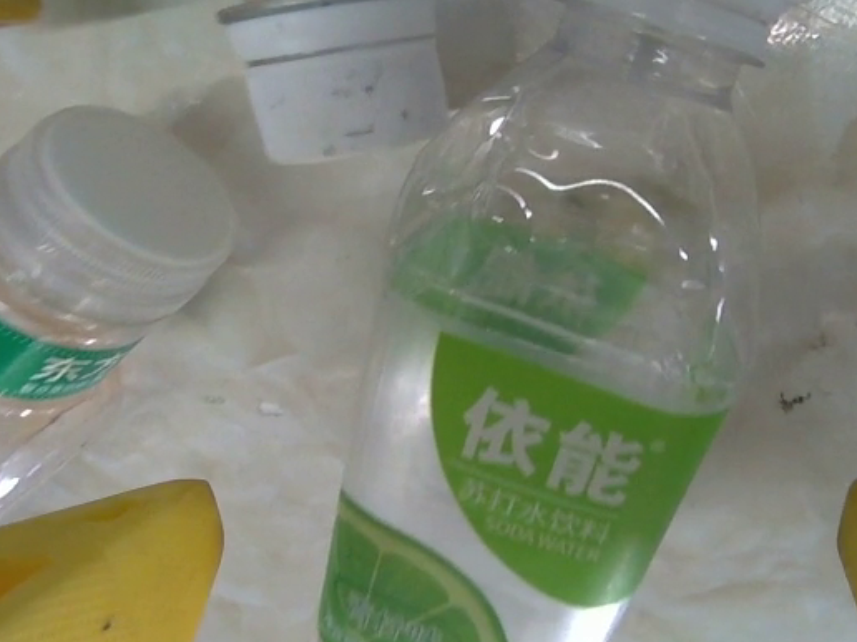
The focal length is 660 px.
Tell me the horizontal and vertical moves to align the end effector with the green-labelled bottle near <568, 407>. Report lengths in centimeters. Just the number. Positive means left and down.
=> (-0.5, -1.5)
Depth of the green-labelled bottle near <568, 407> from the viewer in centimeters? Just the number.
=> 9.1
